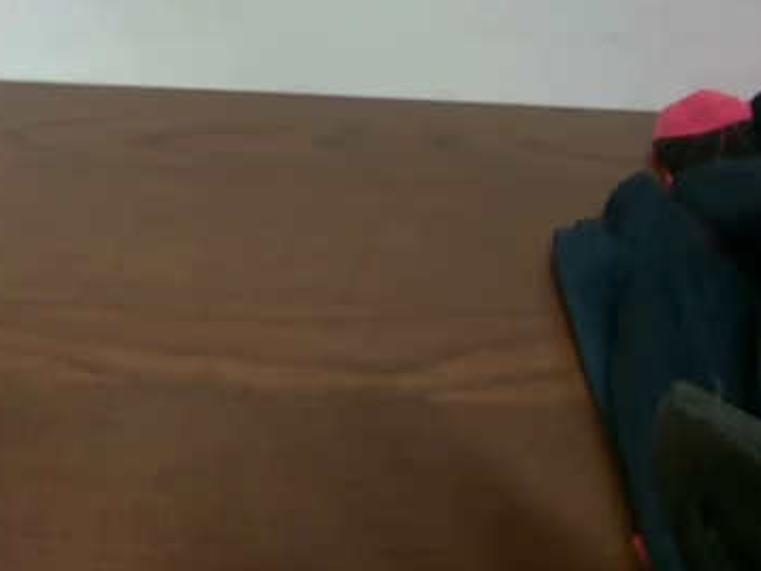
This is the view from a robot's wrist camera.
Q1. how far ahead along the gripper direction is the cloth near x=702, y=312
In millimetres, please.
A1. The cloth near x=702, y=312 is 208 millimeters ahead.

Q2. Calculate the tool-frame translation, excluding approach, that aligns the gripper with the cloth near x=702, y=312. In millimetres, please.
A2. Move the gripper 191 millimeters right and 120 millimeters down.

